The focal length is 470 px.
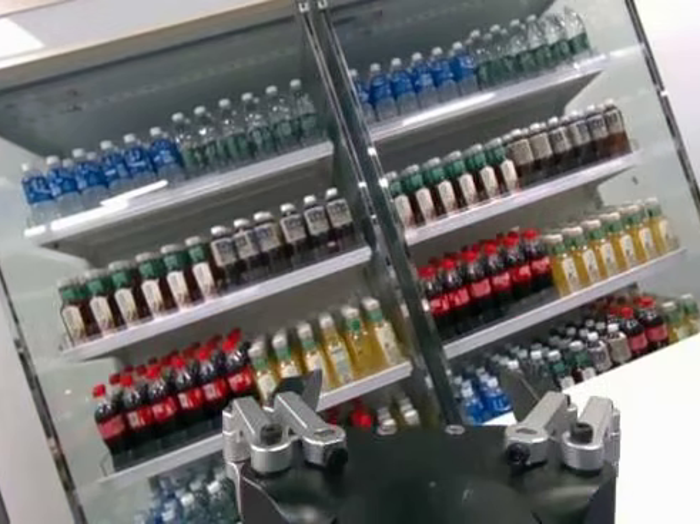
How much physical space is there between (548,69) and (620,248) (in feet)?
2.093

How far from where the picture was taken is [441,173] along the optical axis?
1.447m

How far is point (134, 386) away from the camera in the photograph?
1.326 meters

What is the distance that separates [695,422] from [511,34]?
1.423m

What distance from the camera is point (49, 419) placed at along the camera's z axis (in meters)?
1.200

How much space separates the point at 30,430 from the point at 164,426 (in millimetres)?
936

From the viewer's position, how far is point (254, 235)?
4.509ft

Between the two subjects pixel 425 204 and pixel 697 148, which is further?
pixel 697 148

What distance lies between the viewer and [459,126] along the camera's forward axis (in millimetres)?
1591

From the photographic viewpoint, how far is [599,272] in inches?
56.66

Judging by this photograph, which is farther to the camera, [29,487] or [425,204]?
[29,487]

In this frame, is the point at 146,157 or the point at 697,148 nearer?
the point at 146,157

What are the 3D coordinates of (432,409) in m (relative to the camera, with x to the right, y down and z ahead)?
(0.235, 0.415, 1.306)

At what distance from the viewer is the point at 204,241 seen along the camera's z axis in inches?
54.39

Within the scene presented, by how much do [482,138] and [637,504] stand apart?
1525mm

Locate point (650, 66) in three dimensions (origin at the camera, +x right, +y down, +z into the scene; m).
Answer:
(0.922, -0.601, 1.377)

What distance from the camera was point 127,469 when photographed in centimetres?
127.5

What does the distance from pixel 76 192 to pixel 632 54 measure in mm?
1708

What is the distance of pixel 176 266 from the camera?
1.354 m

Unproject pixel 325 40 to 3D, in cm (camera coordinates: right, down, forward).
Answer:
(-6.5, -62.0, 133.0)

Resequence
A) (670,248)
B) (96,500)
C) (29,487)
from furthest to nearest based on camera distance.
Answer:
(29,487) → (670,248) → (96,500)

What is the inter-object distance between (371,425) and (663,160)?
1.238 metres

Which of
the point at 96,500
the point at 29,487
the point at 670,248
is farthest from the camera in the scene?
the point at 29,487
